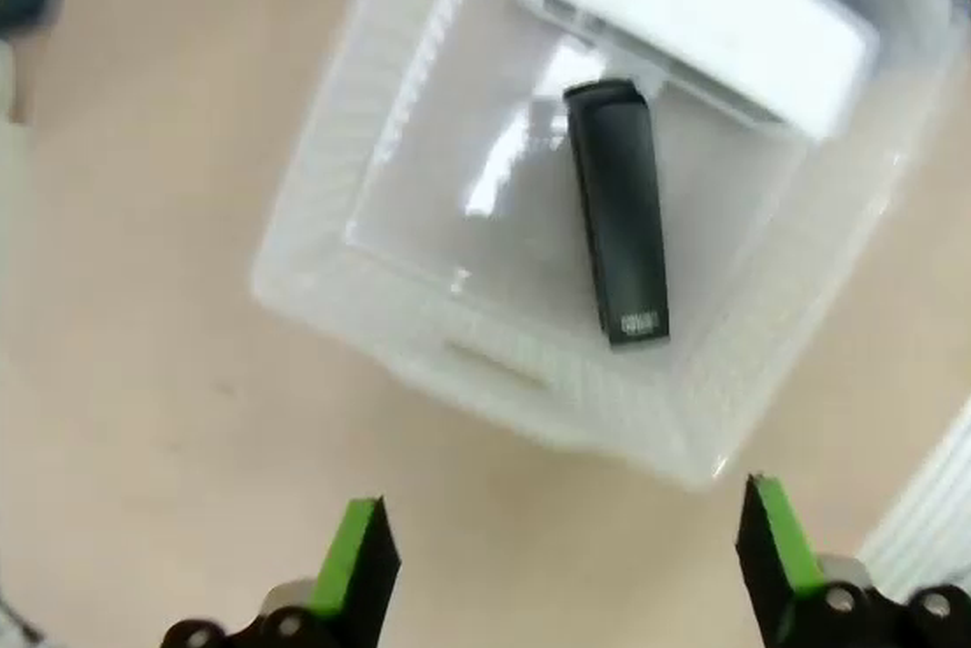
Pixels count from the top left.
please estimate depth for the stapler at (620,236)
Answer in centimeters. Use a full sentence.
Along the camera's viewing axis, the stapler at (620,236) is 27.4 centimeters out.
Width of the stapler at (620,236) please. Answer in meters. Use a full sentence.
The stapler at (620,236) is roughly 0.033 meters across.
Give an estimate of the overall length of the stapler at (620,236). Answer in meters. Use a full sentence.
The true length of the stapler at (620,236), not its pixel size, is 0.118 meters.
